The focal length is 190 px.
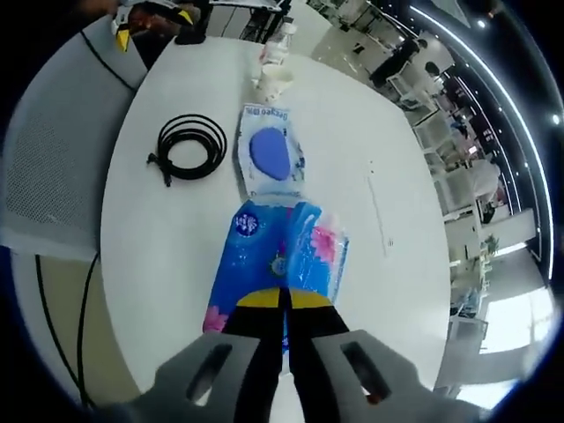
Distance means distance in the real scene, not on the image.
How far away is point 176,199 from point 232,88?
284 mm

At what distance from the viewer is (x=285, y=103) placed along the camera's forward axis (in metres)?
0.405

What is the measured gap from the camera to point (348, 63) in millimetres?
2792

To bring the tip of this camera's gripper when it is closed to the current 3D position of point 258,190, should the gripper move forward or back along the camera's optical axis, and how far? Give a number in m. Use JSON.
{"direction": "forward", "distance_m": 0.163}

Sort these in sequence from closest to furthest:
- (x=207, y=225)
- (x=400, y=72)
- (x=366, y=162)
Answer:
1. (x=207, y=225)
2. (x=366, y=162)
3. (x=400, y=72)

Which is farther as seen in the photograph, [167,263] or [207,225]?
[207,225]

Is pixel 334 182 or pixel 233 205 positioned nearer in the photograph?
pixel 233 205

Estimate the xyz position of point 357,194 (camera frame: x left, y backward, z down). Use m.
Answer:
(-0.169, -0.412, -0.031)

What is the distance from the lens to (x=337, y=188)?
0.388 metres

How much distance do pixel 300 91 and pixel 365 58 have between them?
4593 millimetres

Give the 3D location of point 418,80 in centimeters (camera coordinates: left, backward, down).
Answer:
(-182.5, -159.9, -174.3)

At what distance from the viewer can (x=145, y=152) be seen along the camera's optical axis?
0.236m

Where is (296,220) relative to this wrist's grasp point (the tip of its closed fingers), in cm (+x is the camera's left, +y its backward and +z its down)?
(0.3, 0.0, -4.6)

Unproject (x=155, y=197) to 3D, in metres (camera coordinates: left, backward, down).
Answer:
(0.193, -0.229, -0.015)

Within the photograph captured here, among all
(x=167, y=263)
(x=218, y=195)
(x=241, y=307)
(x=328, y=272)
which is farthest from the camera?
(x=218, y=195)

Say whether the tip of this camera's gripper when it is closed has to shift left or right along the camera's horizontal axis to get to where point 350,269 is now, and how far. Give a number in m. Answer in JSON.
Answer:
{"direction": "right", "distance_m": 0.119}

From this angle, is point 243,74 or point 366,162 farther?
point 366,162

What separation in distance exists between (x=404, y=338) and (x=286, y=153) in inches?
23.91

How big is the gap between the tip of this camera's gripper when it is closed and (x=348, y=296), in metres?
0.256

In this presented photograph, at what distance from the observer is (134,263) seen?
0.189 m

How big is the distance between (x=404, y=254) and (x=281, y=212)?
47.2cm

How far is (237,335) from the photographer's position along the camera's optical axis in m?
0.063

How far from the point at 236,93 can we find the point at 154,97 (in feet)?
0.608

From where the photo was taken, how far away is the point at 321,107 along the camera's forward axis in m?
0.461

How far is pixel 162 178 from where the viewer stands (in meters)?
0.241

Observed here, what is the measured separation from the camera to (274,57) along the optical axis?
0.309 metres

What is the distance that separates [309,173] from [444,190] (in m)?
2.006
